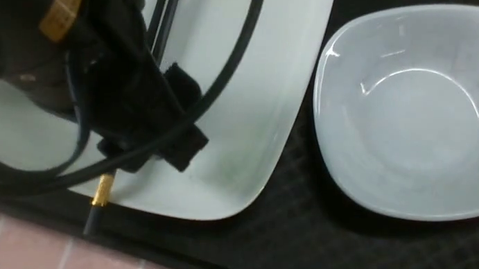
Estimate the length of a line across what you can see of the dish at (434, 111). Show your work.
True span: about 12.8 cm
Opposite edges: (419, 5), (445, 220)
Span in the image = sqrt((445 - 419)^2 + (220 - 5)^2) = 217 px
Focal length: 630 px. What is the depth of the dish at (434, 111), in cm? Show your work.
Depth = focal length * true span / span in the image = 630 * 12.8 / 217 = 37.2 cm
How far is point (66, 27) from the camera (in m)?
0.241
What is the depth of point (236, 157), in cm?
39.2
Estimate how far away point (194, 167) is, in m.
0.396
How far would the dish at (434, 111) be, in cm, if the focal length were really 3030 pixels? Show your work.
Depth = focal length * true span / span in the image = 3030 * 12.8 / 217 = 178.7 cm
